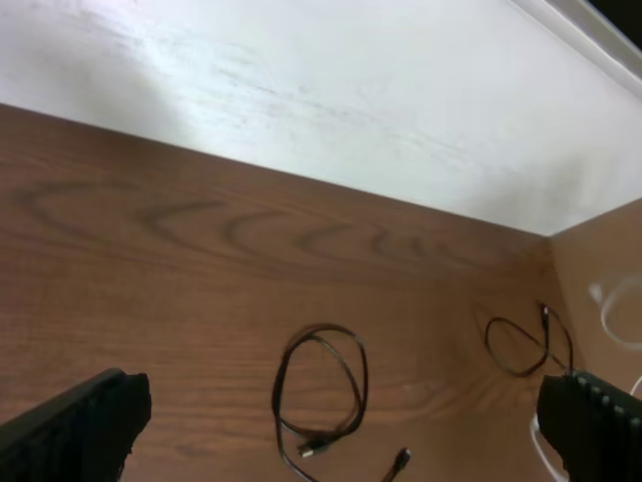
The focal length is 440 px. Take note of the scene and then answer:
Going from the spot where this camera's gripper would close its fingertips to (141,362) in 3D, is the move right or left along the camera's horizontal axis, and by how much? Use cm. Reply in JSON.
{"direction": "left", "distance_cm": 18.3}

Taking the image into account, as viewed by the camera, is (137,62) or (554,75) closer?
(137,62)

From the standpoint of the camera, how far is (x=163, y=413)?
1.430 ft

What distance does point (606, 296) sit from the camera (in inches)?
34.78

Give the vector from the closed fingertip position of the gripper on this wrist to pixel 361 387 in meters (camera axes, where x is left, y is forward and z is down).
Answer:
(-0.049, 0.476, 0.160)

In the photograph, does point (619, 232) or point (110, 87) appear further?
point (619, 232)

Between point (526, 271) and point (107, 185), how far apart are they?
0.800 metres

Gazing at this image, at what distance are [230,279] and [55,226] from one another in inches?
7.33

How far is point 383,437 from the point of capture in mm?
561

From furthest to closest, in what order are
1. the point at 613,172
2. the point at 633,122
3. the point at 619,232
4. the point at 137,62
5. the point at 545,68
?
the point at 619,232, the point at 613,172, the point at 633,122, the point at 545,68, the point at 137,62

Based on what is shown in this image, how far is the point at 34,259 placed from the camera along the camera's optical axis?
0.426 m

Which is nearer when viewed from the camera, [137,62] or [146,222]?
[137,62]

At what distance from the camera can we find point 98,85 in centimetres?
45.1

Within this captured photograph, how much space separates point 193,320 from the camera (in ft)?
1.591

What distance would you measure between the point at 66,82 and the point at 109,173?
0.099 meters

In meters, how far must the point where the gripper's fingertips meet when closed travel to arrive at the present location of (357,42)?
0.405

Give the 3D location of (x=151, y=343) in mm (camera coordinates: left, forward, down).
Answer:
(172, 454, 105)

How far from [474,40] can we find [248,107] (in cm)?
25.5

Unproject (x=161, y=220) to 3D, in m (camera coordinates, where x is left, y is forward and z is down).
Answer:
(0.182, 0.508, -0.024)

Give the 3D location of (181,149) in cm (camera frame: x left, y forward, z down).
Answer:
(17.4, 55.6, -11.5)

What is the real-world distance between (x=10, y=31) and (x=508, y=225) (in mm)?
870

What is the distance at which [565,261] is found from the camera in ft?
3.170

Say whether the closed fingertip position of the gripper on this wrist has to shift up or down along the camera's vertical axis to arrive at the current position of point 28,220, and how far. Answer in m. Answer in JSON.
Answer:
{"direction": "up", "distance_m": 0.054}

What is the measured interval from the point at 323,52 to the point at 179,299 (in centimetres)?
30.1

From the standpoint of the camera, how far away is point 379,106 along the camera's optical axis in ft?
1.699

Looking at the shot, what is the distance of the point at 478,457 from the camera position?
0.640 meters

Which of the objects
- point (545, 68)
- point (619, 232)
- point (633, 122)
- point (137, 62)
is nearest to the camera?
point (137, 62)
